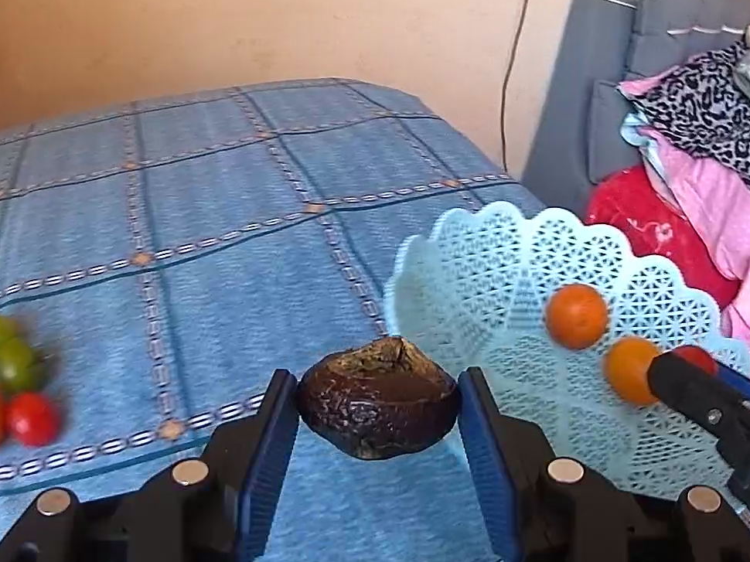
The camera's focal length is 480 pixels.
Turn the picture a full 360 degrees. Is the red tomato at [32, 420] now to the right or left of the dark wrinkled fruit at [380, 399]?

left

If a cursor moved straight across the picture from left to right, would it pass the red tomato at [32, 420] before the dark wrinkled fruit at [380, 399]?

yes

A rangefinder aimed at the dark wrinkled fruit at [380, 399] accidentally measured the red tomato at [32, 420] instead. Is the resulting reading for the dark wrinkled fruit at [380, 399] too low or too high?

too high

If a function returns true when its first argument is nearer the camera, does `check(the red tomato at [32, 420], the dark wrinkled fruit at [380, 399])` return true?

no

